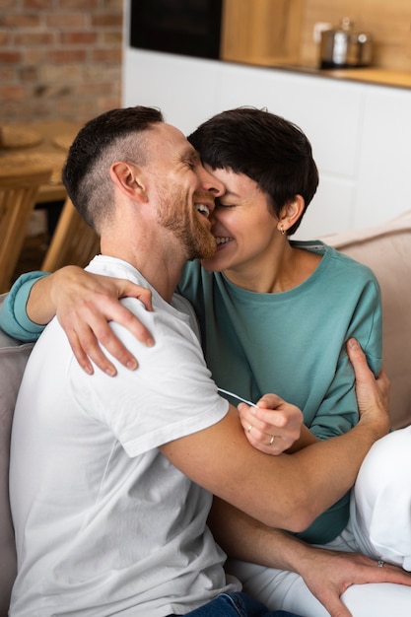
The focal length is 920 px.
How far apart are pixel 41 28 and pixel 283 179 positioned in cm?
345

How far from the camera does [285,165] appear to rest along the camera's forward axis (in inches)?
61.8

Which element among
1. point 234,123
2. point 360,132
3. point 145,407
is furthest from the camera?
point 360,132

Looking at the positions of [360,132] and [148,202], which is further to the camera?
[360,132]

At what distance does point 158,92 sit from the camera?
455 centimetres

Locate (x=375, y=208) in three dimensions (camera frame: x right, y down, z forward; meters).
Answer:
(0.72, -0.42, 3.87)

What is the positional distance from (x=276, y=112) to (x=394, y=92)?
0.61 meters

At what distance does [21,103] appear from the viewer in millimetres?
4770

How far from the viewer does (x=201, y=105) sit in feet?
14.3

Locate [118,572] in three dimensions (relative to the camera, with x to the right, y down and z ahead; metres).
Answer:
(-0.12, 0.37, 1.30)

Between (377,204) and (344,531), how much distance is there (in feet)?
8.09

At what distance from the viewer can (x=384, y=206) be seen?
382 cm

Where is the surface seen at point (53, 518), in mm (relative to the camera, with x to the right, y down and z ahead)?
(-219, 303, 1319)

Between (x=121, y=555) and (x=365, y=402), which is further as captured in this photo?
(x=365, y=402)

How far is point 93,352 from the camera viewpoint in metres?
1.21

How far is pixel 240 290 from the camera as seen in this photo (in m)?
1.65

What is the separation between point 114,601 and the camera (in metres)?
1.29

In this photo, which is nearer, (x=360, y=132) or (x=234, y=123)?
(x=234, y=123)

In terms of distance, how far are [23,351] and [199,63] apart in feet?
10.3

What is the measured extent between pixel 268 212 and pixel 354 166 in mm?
2400

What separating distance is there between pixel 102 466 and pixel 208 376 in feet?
0.65

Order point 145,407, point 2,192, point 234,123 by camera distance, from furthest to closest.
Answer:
point 2,192
point 234,123
point 145,407

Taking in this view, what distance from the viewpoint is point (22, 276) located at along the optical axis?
154cm
